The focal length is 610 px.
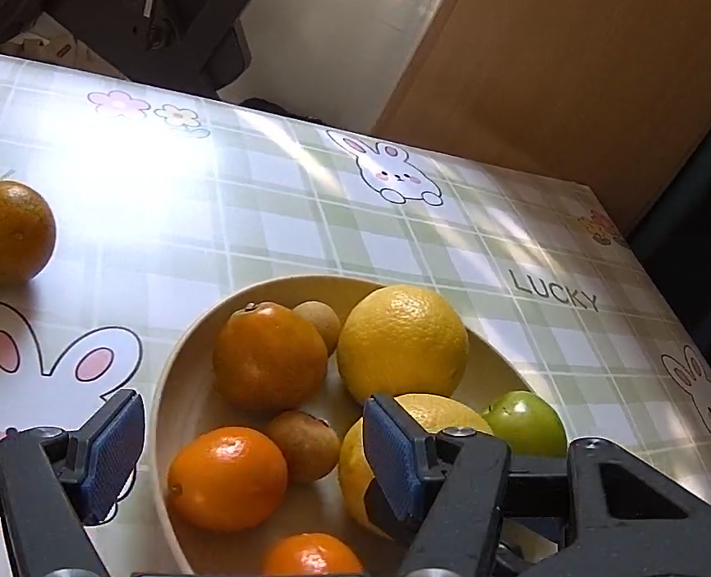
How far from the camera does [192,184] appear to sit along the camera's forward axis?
1.100ft

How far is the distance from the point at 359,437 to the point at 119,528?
9.0cm

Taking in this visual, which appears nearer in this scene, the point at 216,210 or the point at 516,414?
the point at 516,414

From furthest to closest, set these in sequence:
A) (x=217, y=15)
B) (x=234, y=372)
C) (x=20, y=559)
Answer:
(x=217, y=15) > (x=234, y=372) > (x=20, y=559)

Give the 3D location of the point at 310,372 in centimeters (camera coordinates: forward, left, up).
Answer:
(23.4, 1.7, -3.2)

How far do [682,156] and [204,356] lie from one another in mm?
581

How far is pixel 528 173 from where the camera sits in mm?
651

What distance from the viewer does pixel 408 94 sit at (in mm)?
624

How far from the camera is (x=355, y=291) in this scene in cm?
29.3

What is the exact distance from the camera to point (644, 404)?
0.39 m

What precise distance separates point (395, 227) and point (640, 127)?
0.37 metres

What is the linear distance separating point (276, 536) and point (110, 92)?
30.1 cm

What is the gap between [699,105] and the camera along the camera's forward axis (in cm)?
55.9

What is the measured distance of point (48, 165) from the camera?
292 millimetres

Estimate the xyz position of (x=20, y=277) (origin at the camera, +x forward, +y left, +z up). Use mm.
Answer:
(220, 133, 4)

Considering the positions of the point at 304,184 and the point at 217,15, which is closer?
the point at 304,184

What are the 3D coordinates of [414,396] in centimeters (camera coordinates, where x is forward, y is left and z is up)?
(22.0, -2.2, -3.9)

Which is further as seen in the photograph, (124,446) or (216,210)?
(216,210)

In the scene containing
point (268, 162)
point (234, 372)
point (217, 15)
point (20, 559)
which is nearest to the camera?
point (20, 559)

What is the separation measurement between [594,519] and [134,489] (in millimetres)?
173

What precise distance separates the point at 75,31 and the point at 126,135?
84.0cm

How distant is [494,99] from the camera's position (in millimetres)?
609

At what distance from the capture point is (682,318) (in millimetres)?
602
